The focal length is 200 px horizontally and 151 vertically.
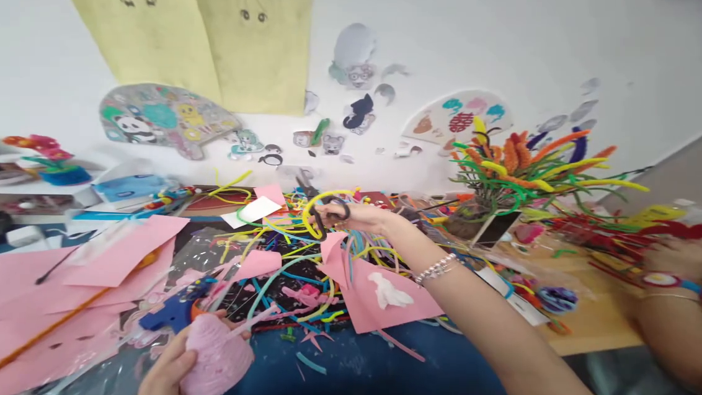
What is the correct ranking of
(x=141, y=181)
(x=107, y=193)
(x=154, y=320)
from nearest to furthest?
(x=154, y=320), (x=107, y=193), (x=141, y=181)

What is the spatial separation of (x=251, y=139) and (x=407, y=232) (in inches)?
20.24

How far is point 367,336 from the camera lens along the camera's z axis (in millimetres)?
290

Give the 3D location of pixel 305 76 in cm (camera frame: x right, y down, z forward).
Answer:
(-10.5, -36.3, 45.3)

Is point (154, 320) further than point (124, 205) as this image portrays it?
No

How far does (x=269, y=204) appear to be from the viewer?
514mm

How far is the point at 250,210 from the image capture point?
0.487 m

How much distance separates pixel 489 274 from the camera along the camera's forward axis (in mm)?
459

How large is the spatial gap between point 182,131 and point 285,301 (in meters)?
0.589

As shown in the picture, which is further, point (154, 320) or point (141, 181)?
point (141, 181)

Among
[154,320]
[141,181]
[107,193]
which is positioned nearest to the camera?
[154,320]

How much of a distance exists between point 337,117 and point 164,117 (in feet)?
1.409

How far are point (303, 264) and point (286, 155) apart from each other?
41.3cm

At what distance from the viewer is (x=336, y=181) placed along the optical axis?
2.231 ft

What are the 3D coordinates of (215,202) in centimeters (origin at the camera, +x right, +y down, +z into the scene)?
(-39.6, 2.0, 52.4)

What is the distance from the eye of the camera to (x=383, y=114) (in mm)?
563

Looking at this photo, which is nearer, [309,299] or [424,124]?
[309,299]

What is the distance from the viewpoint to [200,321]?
0.496ft

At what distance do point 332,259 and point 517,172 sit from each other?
0.464 m

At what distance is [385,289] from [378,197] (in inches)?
17.15

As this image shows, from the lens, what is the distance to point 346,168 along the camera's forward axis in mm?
658

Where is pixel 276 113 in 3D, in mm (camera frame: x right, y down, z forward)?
(-190, -283, 493)

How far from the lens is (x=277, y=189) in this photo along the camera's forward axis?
55.5cm
